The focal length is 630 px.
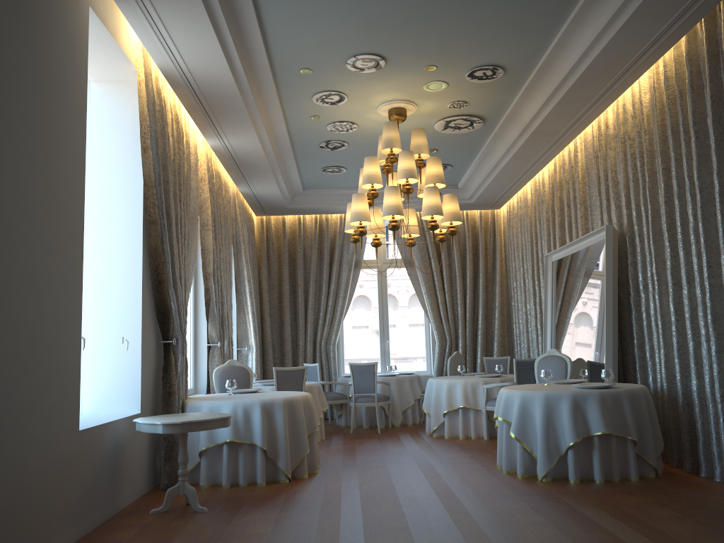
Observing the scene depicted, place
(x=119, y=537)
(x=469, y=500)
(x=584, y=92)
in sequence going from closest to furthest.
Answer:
(x=119, y=537), (x=469, y=500), (x=584, y=92)

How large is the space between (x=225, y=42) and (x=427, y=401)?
5.97 m

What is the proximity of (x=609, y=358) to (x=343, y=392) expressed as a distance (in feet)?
16.8

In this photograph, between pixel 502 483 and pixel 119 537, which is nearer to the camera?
pixel 119 537

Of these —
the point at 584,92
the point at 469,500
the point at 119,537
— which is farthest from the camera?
the point at 584,92

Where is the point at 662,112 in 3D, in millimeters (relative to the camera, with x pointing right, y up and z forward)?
(3118, 1657, 6515)

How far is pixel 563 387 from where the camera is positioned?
6333 mm

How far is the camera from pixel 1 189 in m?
3.60

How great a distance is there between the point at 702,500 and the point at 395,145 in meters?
4.77

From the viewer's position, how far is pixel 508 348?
12.6 metres

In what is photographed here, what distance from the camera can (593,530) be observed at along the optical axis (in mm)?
4281

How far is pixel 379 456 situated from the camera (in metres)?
7.63

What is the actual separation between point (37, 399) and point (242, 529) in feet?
5.66

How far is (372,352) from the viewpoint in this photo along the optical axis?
62.9 feet

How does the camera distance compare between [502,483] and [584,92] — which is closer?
[502,483]

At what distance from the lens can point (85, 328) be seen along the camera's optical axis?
19.7 ft

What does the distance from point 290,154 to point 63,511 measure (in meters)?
6.30

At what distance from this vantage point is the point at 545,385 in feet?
22.2

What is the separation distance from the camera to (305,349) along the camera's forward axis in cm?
1228

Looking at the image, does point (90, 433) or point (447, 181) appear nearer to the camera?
point (90, 433)

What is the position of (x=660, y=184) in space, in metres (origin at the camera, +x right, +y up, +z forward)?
(3.07, 0.90, 6.44)

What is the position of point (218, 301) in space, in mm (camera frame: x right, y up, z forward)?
(-2027, -426, 8879)

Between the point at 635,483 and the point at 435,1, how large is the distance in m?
4.68
